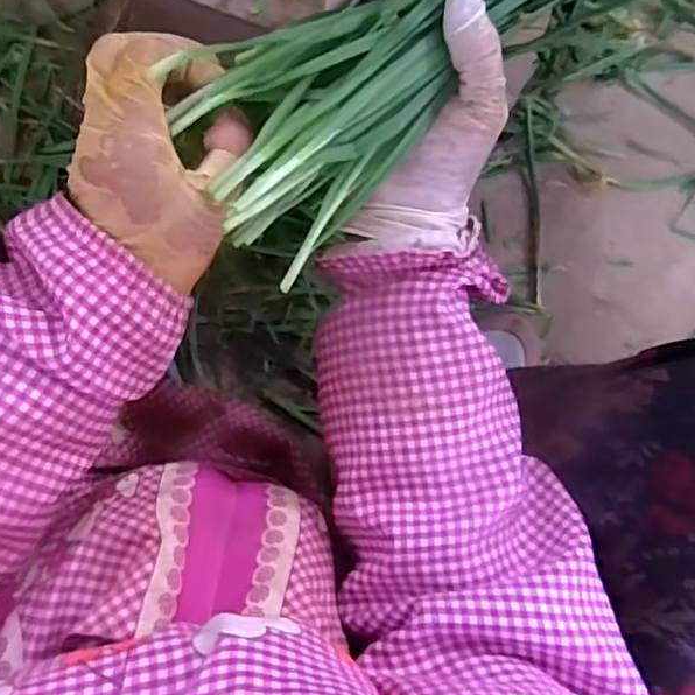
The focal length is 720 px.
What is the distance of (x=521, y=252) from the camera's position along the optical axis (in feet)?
2.41

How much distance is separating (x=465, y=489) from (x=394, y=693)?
3.87 inches

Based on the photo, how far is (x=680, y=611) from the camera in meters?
0.35

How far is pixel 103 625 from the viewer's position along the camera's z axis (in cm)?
30.9

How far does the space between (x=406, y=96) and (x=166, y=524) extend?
227mm

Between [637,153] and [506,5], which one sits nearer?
[506,5]

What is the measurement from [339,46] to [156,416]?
26.1 centimetres

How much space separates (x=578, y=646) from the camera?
360 mm

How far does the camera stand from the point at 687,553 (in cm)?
35.3

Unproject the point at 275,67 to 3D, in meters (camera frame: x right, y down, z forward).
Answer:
(-0.031, -0.122, 0.306)

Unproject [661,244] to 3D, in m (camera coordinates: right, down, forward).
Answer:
(0.318, -0.107, 0.760)

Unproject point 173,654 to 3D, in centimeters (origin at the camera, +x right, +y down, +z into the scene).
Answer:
(-6.5, 11.3, 26.7)

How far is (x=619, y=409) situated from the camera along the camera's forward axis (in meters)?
0.39

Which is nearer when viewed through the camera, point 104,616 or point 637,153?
point 104,616

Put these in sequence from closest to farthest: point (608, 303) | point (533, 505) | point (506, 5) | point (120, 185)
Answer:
1. point (120, 185)
2. point (506, 5)
3. point (533, 505)
4. point (608, 303)

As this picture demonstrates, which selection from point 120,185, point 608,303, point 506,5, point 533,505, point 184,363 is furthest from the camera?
point 608,303

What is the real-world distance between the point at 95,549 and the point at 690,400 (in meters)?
0.29

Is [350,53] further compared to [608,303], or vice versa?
[608,303]

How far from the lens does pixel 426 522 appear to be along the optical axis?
0.35 metres

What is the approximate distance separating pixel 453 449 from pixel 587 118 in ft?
1.67

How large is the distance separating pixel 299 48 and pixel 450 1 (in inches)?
2.70

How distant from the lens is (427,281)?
1.157 feet

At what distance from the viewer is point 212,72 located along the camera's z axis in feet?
1.05
